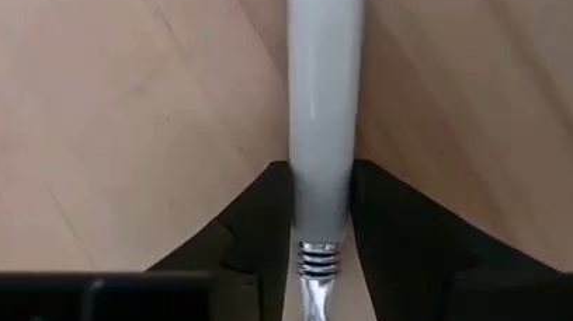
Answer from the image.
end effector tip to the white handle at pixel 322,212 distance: 12 mm
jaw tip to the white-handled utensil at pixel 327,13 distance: 40 mm
